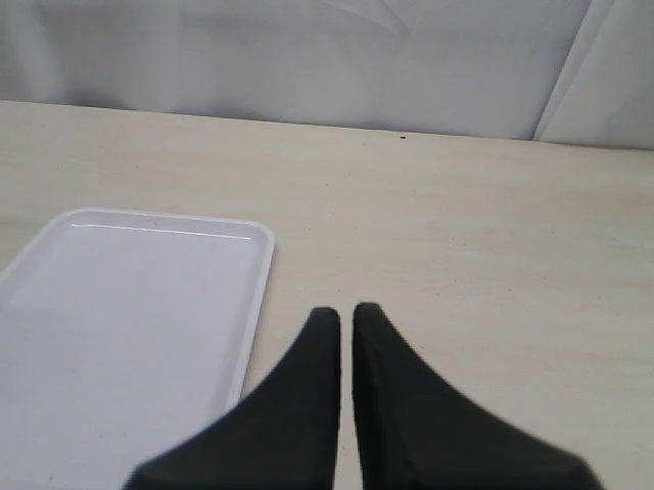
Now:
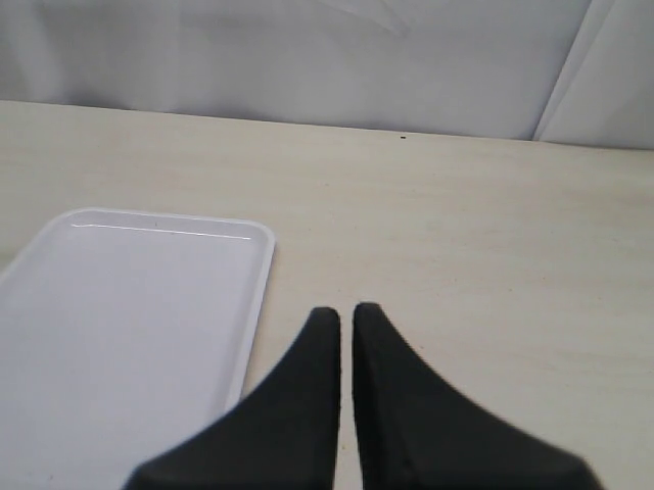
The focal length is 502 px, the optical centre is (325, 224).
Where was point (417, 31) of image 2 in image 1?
[417, 31]
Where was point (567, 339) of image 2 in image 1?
[568, 339]
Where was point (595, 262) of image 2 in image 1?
[595, 263]
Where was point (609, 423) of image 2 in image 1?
[610, 423]
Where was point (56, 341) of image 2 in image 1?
[55, 341]
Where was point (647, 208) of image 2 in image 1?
[647, 209]
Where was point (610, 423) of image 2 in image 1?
[611, 423]
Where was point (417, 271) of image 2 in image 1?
[417, 271]
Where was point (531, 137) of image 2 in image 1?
[532, 137]
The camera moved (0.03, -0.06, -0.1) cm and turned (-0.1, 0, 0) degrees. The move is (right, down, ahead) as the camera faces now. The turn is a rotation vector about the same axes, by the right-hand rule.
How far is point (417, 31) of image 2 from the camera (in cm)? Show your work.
Same point in image 1: (417, 31)
Lens distortion: small
Corrected for the turn = (417, 31) rotated by (0.1, 0, 0) degrees = (417, 30)
Parallax in y = 30 - 31 = -1 px, too small to triangulate
Depth by eye ≈ 59.4 cm
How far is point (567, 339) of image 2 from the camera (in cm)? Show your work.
Same point in image 1: (568, 339)
Lens distortion: small
Corrected for the turn = (568, 339) rotated by (0.1, 0, 0) degrees = (568, 338)
Parallax in x = 568 - 567 = 1 px, too small to triangulate
Depth by eye ≈ 38.4 cm
